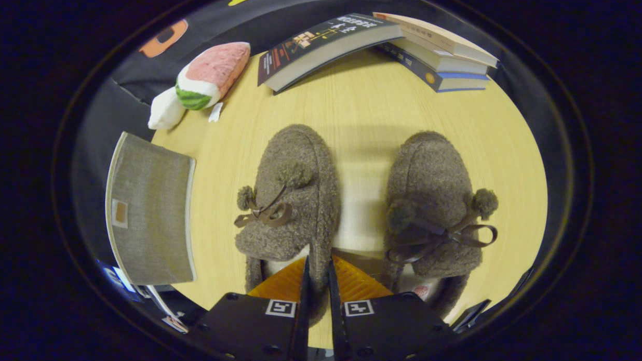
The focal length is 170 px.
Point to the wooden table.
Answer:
(361, 114)

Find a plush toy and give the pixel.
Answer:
[204, 78]

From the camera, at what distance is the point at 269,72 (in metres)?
0.212

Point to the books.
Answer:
(387, 48)

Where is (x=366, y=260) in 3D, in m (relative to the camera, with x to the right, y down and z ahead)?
(0.047, 0.093, 0.148)

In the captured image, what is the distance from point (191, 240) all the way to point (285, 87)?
0.351 m

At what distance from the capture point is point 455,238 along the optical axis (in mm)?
69

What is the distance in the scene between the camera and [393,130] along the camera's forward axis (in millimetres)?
185

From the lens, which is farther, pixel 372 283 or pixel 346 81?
pixel 346 81

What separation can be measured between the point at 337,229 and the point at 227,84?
38.3 cm

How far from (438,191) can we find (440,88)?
225 millimetres

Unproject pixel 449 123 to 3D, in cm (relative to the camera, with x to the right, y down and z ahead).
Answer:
(17.9, -9.4, 16.8)

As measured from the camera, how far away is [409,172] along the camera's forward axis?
11.2 centimetres

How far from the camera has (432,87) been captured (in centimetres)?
18.2

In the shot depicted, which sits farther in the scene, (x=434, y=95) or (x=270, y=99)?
(x=270, y=99)

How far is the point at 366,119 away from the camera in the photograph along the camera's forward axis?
198 millimetres

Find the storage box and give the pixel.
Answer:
(150, 207)

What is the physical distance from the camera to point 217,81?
0.224m

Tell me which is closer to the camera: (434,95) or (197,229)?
(434,95)

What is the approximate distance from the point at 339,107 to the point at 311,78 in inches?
4.32

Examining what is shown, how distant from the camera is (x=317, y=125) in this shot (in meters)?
0.211
